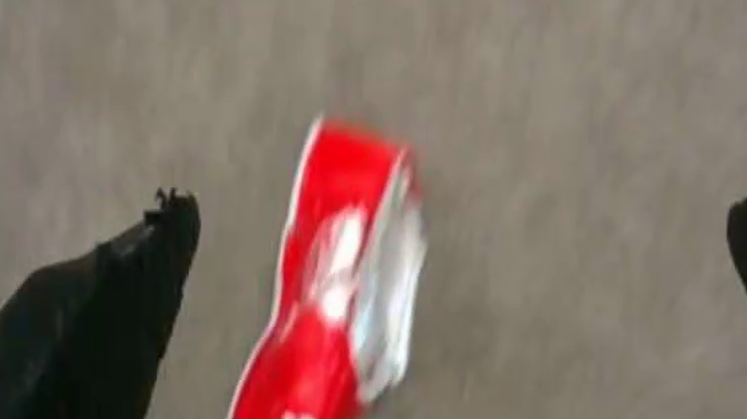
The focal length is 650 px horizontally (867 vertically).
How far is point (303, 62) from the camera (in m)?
0.453
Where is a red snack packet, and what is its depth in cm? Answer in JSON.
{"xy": [331, 348], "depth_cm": 33.8}
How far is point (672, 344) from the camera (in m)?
0.404
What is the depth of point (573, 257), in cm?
41.9
